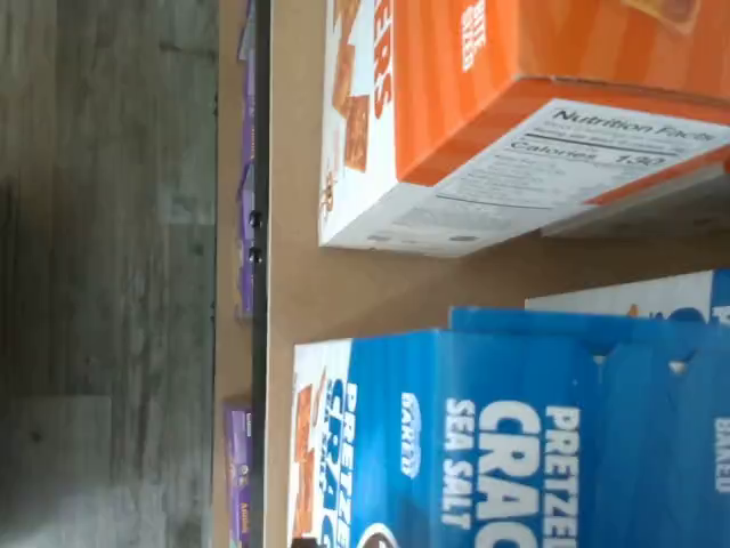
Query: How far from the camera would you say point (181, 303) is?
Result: Somewhere near 1009 mm.
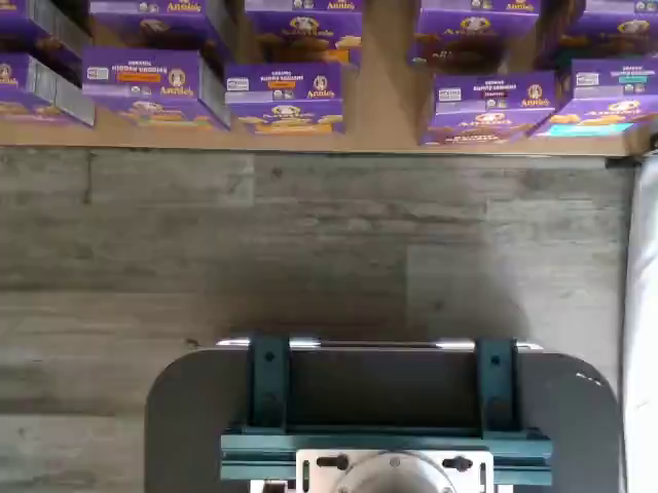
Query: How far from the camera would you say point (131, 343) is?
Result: Somewhere near 1011 mm.
